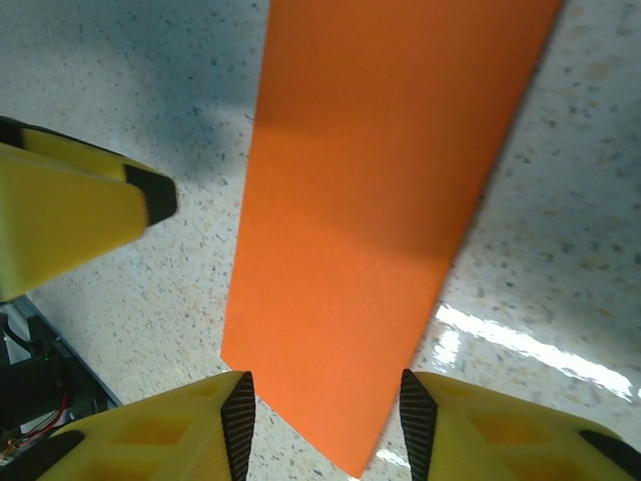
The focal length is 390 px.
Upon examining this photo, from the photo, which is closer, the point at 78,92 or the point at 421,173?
the point at 421,173

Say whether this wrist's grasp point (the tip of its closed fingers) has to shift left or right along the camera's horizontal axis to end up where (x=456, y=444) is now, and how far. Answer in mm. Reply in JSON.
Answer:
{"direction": "right", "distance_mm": 19}

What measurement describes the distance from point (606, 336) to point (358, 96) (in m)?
0.101

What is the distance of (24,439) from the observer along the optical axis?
1.271 ft

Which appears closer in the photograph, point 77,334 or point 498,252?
point 498,252

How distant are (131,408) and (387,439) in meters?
0.114

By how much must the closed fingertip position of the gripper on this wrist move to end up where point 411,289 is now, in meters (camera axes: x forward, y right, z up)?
(0.041, 0.029, 0.019)

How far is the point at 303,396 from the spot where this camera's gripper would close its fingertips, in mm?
97

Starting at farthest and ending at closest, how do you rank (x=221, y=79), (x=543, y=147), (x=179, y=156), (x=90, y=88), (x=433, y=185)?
1. (x=90, y=88)
2. (x=179, y=156)
3. (x=221, y=79)
4. (x=433, y=185)
5. (x=543, y=147)

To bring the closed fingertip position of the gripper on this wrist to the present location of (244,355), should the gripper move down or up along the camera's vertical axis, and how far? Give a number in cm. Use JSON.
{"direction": "down", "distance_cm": 2.4}

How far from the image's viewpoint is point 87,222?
10.3cm

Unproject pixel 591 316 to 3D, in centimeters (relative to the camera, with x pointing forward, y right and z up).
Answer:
(10.1, 7.0, -1.9)

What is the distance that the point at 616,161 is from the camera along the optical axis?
9.2cm

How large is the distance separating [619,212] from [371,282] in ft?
0.253

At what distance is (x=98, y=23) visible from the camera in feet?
0.783

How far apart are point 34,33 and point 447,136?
353 millimetres

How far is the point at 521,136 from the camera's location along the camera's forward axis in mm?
104

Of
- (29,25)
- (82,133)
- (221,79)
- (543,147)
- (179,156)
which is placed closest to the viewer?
(543,147)

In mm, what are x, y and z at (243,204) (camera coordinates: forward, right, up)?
(183, -36, 18)

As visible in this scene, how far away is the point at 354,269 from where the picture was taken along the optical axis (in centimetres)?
14.9

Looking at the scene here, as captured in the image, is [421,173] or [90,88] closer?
[421,173]

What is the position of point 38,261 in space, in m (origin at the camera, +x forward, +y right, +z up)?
(0.095, -0.069, -0.004)

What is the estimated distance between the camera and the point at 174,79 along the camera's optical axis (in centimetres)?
19.9

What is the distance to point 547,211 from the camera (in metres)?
0.103

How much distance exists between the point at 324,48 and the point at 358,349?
113mm

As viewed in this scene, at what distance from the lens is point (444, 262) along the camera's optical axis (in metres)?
0.125

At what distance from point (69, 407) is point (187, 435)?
0.454 metres
